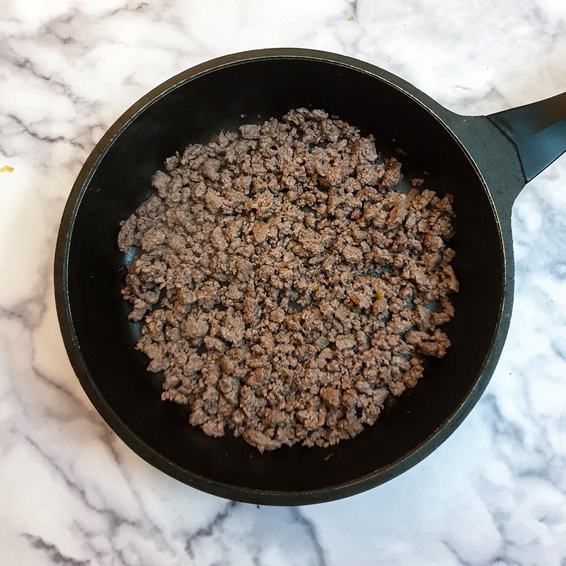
depth of the pan interior at <199, 127> relative to the pan rim at <87, 377>, how much more
(A) 33 mm
(B) 70 mm
(C) 16 mm
Answer: B
Depth reading at the point at <453, 7>?
(A) 1005 mm
(B) 123 mm
(C) 499 mm
(D) 248 mm
Answer: C
Let me know the depth of the point at <161, 4>.
(A) 763 mm
(B) 501 mm
Answer: B
Report the point-to-point distance between the pan rim at <87, 377> and the pan interior at <199, 127>.
(A) 301 mm
(B) 187 mm
Answer: B
What's the depth to the point at <25, 276>?
(A) 478 mm
(B) 736 mm
(C) 311 mm
Answer: A
In this picture, how far from the camera is the point at <519, 390>?
(A) 470 mm
(B) 252 mm
Answer: A
